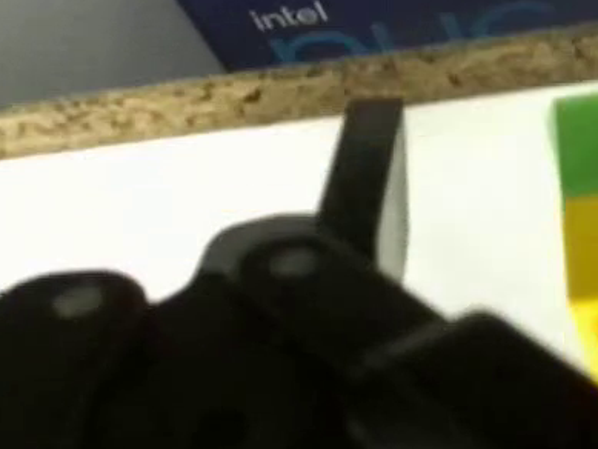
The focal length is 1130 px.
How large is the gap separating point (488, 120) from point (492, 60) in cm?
1.1

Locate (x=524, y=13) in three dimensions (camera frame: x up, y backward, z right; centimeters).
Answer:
(6.9, -36.0, 7.3)

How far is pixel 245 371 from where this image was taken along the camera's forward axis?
0.352 ft

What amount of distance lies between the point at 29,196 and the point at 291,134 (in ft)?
0.18

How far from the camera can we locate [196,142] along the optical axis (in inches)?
8.33

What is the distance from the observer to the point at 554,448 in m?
0.08

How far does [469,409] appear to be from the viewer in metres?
0.09

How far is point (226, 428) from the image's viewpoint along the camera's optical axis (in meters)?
0.11

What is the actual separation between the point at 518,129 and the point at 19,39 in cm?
14.1

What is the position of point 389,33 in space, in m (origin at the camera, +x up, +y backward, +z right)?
(0.064, -0.373, 0.030)

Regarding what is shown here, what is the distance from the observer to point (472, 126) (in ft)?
0.65

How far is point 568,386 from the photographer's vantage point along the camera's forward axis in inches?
3.37

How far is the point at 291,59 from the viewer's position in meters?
0.39

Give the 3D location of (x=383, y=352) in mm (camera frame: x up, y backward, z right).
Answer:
(-11, -95, 7)

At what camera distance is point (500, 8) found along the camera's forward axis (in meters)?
0.36

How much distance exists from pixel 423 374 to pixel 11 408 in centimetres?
3.3
